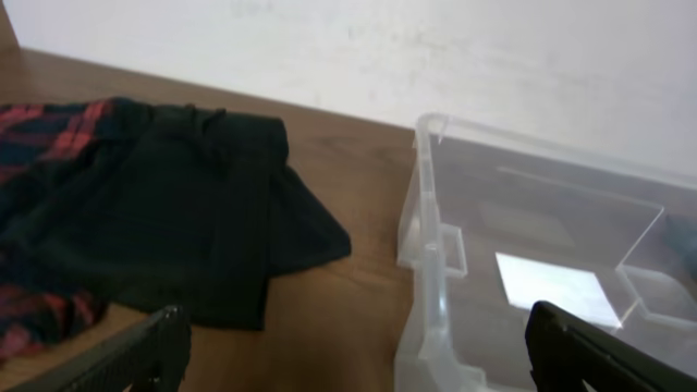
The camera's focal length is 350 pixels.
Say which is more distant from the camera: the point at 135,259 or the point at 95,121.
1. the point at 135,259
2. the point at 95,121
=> 2
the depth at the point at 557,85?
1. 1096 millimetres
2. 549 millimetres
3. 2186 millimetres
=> 2
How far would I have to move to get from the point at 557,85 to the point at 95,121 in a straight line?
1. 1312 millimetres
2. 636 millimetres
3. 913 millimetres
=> 2
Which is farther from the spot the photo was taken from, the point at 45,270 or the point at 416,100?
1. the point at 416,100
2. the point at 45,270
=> 1
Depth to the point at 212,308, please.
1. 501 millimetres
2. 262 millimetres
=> 2
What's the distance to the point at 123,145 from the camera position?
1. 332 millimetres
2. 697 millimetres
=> 1
